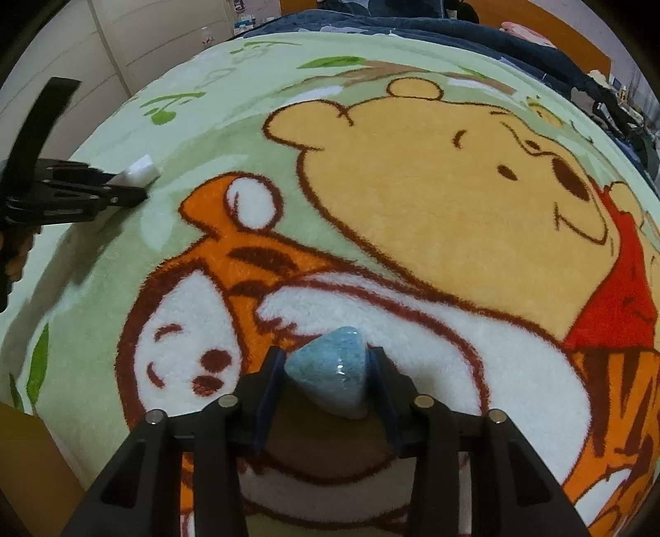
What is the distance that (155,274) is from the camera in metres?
0.15

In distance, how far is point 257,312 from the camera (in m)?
0.13

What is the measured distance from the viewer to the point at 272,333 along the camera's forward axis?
0.420 ft

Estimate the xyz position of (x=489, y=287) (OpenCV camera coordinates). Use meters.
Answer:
(0.093, 0.001, 0.121)

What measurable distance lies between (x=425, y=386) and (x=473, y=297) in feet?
0.18

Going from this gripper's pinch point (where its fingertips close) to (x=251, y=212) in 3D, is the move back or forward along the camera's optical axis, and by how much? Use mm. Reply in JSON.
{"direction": "forward", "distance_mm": 32}

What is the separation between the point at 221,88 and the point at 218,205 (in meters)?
0.25

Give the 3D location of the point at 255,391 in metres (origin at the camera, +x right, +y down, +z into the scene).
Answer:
(-0.024, 0.037, 0.080)

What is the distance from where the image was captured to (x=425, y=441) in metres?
0.06

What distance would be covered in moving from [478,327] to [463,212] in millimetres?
75

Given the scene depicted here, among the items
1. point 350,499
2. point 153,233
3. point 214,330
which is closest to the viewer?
point 350,499

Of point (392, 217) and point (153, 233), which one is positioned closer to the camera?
point (392, 217)

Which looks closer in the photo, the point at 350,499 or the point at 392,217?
the point at 350,499

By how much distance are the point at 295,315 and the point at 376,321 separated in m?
0.04

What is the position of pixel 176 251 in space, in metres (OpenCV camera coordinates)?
(-0.104, -0.024, 0.156)

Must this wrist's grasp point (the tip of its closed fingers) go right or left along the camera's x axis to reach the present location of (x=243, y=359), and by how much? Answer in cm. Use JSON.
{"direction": "left", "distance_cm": 4.4}

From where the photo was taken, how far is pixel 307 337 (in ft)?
0.41

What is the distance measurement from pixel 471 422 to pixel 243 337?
11.3 centimetres

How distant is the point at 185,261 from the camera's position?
0.499 ft

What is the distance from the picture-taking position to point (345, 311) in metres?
0.13

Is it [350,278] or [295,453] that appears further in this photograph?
[350,278]

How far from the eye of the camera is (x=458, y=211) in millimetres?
142

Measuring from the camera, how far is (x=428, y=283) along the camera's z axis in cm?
12.8

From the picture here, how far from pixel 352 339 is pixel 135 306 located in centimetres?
15.2

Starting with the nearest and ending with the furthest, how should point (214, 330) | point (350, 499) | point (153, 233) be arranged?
point (350, 499) → point (214, 330) → point (153, 233)

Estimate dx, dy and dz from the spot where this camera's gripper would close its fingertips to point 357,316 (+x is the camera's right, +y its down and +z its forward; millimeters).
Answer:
(15, -21, -3)

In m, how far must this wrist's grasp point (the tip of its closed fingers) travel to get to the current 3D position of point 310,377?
0.04
